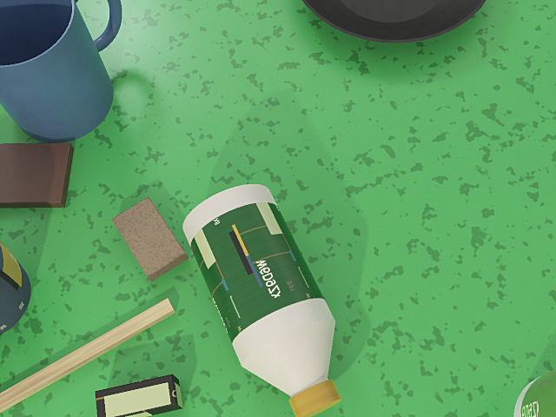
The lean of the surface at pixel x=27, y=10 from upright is 0°.
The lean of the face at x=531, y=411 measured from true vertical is 0°.
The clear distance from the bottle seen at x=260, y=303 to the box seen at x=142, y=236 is 1.0 cm.
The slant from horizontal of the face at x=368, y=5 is 0°.
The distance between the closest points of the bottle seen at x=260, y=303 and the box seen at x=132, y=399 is 4.3 cm.
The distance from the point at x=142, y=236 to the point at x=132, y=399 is 11.6 cm.
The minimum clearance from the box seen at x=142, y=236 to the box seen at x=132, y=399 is 7.3 cm.
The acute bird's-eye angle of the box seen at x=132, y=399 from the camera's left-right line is 12°.
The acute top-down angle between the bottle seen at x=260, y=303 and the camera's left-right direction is 65°.
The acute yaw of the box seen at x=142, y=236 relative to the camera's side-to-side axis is 56°.
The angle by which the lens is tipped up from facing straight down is 24°.
